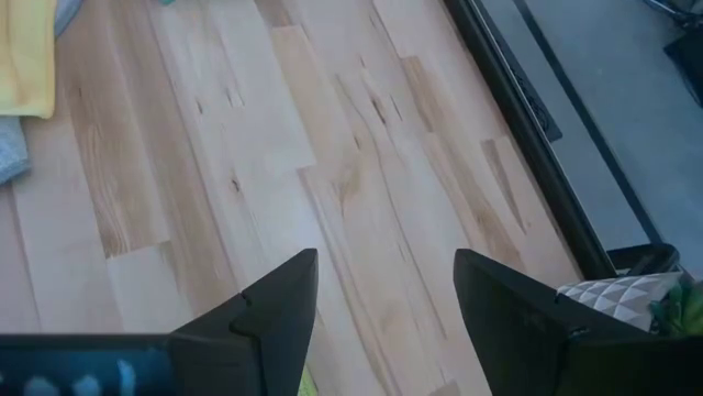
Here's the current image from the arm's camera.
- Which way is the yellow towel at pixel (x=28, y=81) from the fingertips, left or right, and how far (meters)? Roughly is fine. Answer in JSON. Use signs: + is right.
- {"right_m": -0.26}
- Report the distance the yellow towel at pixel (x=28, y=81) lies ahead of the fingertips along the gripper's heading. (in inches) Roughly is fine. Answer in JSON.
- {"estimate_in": 7}
